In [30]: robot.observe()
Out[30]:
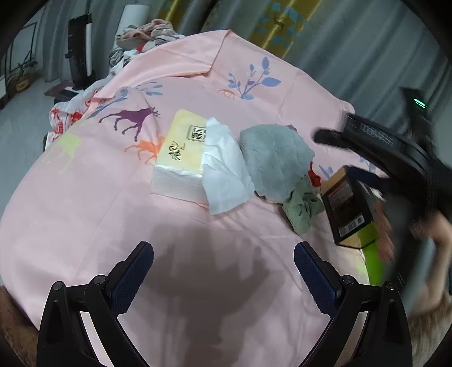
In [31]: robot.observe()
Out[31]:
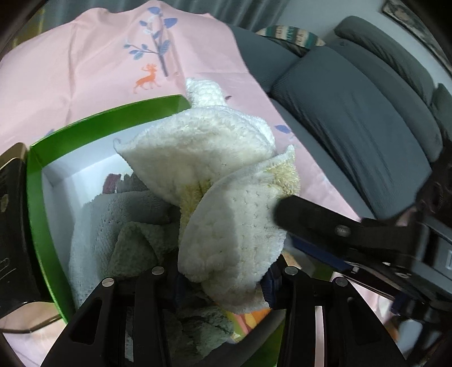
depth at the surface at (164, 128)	8.3 centimetres
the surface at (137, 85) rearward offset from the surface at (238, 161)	19.3 centimetres
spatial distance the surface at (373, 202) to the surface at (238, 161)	56.7 centimetres
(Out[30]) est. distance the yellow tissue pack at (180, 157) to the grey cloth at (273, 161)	15.1 centimetres
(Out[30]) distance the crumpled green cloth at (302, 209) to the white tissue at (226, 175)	14.3 centimetres
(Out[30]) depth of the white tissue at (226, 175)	17.0 centimetres
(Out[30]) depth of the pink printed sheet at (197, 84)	43.0 centimetres
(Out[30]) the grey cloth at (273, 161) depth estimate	25.9 centimetres
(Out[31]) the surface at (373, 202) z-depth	40.2 centimetres
